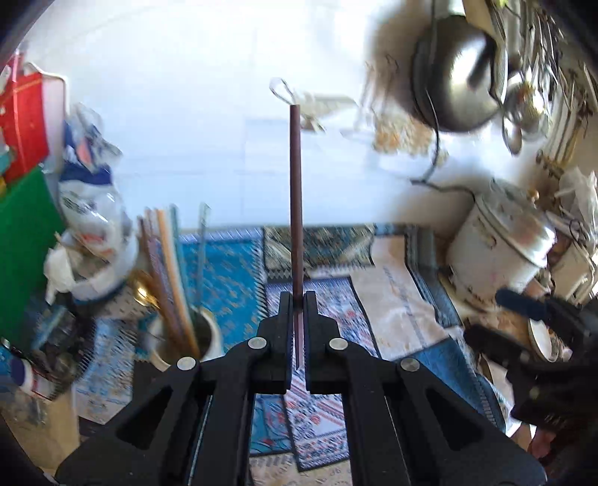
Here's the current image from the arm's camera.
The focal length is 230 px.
**Question:** I want to know how far the spot at [169, 355] is from the spot at [330, 226]. I need it in cm. Tell me briefly.
**Answer:** Best guess: 37.4cm.

**Question:** I want to know how far the spot at [286, 215] is from the spot at [126, 203]. I need it in cm. Tell me briefly.
**Answer:** Best guess: 32.7cm.

**Question:** I want to know how far the spot at [460, 381] is from the spot at [197, 79]. I need it in cm. Tell me briefly.
**Answer:** Best guess: 68.2cm.

**Question:** Tell me which of the spot at [197, 79] and the spot at [286, 215] is more distant from the lens. Answer in a sentence.
**Answer:** The spot at [286, 215] is more distant.

**Question:** Let me know how far beyond the spot at [169, 355] the spot at [126, 203] sits along the viewing direction. I need it in cm. Answer in a sentence.
**Answer:** It's 13.0cm farther away.

**Question:** How far away from the viewer does the spot at [460, 381] sit (cm)? Tell me briefly.
**Answer:** Approximately 29.9cm.

**Question:** Camera distance of the spot at [150, 228] (cm)? Tell me briefly.
**Answer:** 22.7cm from the camera.

**Question:** I want to know how far the spot at [330, 226] is from the camera. I need it in cm. Answer in a sentence.
**Answer:** Its depth is about 47.0cm.

